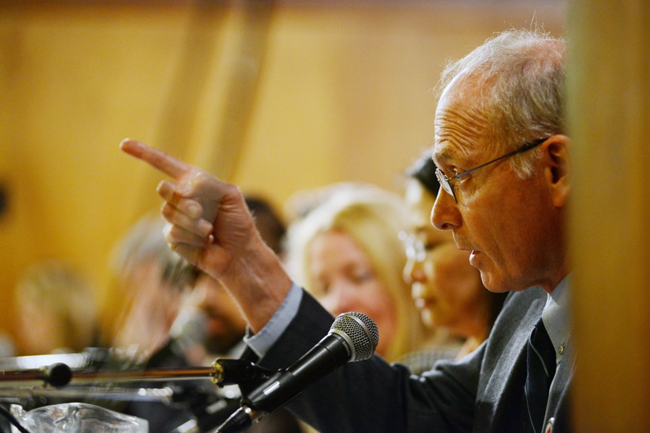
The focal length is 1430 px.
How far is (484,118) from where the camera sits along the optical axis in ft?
7.38

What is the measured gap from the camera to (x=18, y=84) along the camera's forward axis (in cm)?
988

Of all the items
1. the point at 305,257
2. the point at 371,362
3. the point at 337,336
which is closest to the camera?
the point at 337,336

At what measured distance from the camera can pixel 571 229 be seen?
1196mm

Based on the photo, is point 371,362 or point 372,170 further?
point 372,170

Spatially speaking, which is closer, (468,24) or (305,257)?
(305,257)

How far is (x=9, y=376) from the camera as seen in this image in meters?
2.16

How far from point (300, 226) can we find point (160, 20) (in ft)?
15.6

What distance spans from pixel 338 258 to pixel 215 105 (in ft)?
16.6

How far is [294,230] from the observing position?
541 centimetres

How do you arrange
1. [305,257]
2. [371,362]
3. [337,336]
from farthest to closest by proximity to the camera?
[305,257], [371,362], [337,336]

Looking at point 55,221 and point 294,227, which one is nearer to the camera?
point 294,227

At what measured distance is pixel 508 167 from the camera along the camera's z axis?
221cm

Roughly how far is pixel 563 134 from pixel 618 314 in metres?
1.08

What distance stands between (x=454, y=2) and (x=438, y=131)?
6.78m

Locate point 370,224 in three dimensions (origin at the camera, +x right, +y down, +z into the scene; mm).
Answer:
(153, 26, 4797)

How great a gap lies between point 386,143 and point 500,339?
21.8ft

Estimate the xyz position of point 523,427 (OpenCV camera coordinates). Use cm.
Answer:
(32, 35, 234)

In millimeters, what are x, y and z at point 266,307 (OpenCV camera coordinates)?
(-111, 173, 2730)

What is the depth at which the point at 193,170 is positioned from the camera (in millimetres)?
2605

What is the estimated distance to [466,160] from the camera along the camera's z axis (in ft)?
7.44

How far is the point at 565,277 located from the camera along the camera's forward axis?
2.26 m

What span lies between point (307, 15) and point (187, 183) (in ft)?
23.1
